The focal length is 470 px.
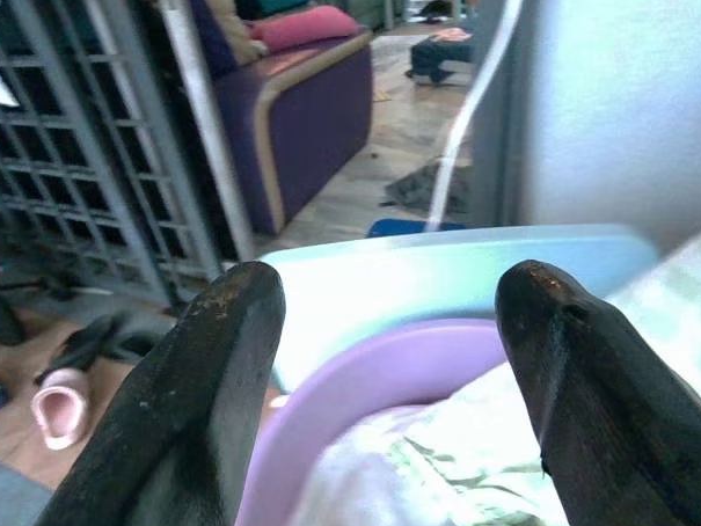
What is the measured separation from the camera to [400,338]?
1.301 ft

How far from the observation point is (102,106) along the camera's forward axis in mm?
980

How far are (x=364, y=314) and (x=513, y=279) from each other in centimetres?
33.7

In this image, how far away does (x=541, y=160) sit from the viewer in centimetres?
72.4

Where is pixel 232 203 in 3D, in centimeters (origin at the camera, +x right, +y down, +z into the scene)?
(-29.5, -14.9, 118.3)

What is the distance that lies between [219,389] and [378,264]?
345 mm

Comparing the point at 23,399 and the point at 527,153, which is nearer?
the point at 527,153

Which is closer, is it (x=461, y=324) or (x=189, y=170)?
(x=461, y=324)

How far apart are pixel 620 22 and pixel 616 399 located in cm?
67.8

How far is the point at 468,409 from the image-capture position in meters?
0.356

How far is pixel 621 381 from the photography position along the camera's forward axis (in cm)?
6.4

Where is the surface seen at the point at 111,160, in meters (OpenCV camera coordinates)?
(-0.527, -0.227, 1.043)

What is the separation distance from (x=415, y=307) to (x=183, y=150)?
749 millimetres

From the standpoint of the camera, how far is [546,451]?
0.268 feet

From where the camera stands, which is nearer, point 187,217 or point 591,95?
point 591,95

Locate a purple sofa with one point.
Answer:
[297,96]

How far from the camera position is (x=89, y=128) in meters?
0.992

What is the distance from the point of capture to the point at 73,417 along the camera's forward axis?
1016mm
